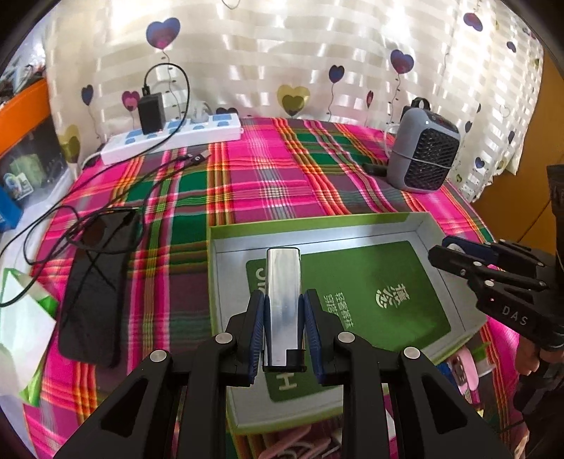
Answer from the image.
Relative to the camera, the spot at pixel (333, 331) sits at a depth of 81 millimetres.
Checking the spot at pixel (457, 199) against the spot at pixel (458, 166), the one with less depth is the spot at pixel (457, 199).
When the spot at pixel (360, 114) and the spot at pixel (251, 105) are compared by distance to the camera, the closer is the spot at pixel (251, 105).
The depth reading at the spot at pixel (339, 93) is 387 millimetres.
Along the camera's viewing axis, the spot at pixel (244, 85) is 339 millimetres out.
